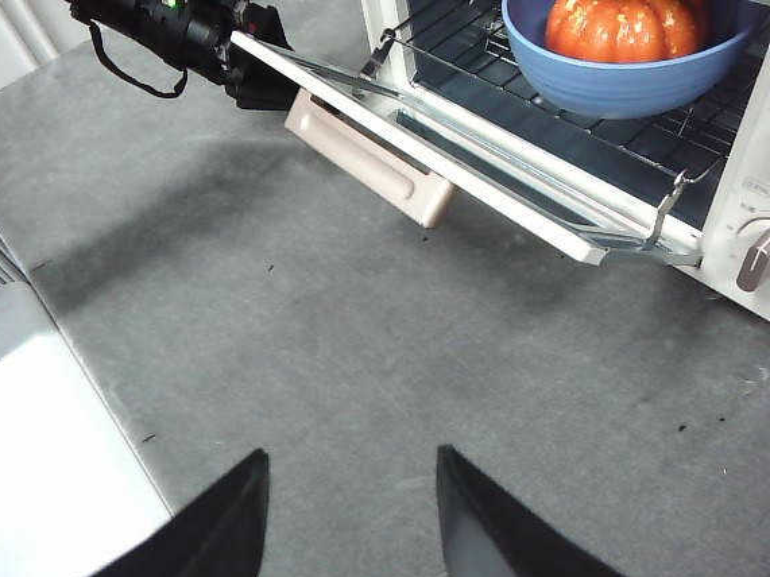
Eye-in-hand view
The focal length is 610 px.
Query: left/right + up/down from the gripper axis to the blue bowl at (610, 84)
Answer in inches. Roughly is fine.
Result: The gripper should go 5 in right and 3 in up.
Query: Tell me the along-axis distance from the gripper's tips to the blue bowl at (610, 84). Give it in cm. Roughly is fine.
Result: 24 cm forward.
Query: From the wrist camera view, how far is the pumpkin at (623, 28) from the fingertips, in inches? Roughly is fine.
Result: Close to 12 in.
